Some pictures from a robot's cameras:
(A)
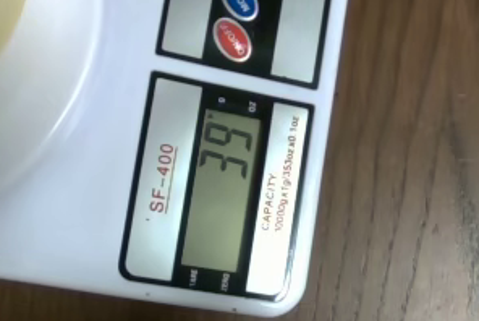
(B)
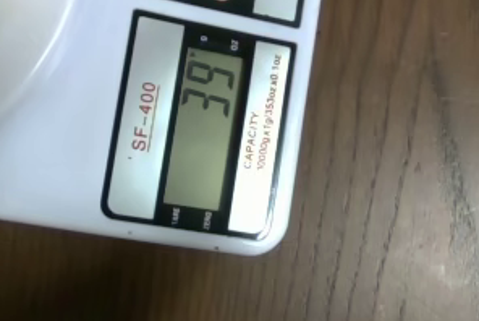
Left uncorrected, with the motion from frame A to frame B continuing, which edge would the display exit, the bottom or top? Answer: top
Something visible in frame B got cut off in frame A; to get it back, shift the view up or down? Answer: down
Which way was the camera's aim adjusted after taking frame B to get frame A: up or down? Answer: up
